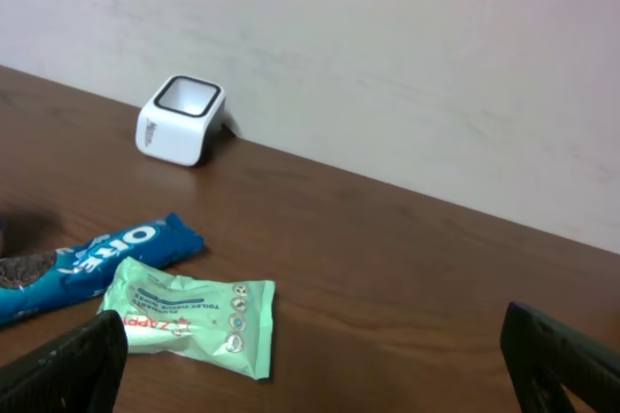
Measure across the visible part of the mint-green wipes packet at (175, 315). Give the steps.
Actual size ≈ 12.0 cm
Edge pixels: (102, 303), (271, 331)
Size in pixels = √((271 − 102)² + (331 − 303)²) = 171 px
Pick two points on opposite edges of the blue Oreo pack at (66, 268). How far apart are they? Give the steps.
Actual size ≈ 4.3 cm
Edge pixels: (61, 249), (76, 302)
Size in pixels = √((76 − 61)² + (302 − 249)²) = 55 px
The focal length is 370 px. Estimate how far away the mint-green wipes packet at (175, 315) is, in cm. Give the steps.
Distance = focal length × actual size / size in pixels = 370 × 12.0 / 171 = 26.0 cm
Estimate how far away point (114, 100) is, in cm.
63.1
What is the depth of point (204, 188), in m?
0.47
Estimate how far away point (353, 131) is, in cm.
58.8
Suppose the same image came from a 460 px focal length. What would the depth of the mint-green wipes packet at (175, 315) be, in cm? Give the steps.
Distance = focal length × actual size / size in pixels = 460 × 12.0 / 171 = 32.3 cm
